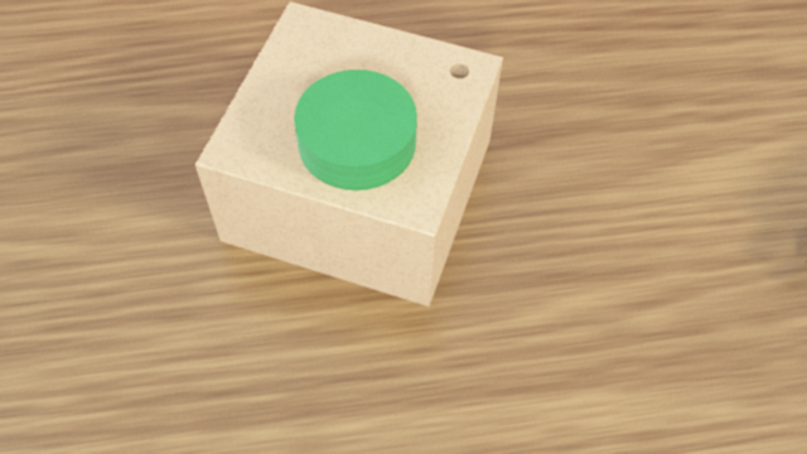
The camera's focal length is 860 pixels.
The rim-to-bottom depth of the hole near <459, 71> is 0.005 m.
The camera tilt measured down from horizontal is 59°.
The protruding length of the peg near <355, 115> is 0.013 m.
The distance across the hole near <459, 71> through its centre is 0.006 m.
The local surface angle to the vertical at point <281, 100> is 90°.
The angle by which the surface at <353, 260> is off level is 90°.
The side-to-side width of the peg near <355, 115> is 0.036 m.
